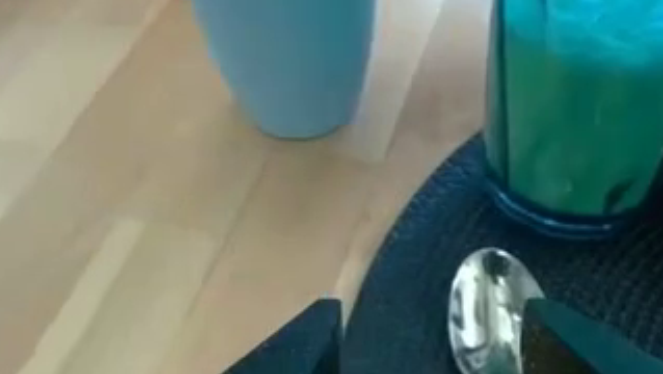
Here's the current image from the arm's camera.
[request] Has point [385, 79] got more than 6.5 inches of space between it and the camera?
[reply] Yep
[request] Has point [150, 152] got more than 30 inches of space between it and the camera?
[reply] Nope
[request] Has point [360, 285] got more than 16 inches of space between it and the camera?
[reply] Nope
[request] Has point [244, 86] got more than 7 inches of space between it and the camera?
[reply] Yep
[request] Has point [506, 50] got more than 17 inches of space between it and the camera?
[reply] Nope
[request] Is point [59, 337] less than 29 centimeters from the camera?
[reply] Yep
